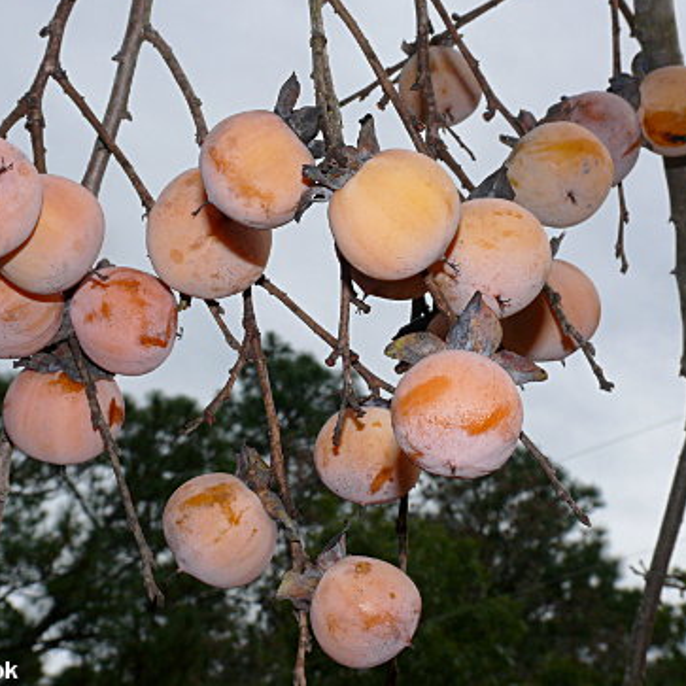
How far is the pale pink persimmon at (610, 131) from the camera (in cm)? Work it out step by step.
Endpoints: (563, 97), (629, 173)
Actual span ≈ 4.2 cm
Span in the image = √((629 - 563)² + (173 - 97)²) = 101 px
Focal length ≈ 1050 px
Distance = focal length · actual span / span in the image = 1050 · 4.2 / 101 = 43.7 cm
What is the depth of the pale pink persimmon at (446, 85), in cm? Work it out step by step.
Endpoints: (397, 89), (481, 89)
Actual span ≈ 4.1 cm
Span in the image = 481 - 397 = 84 px
Distance = focal length · actual span / span in the image = 1050 · 4.1 / 84 = 51.2 cm
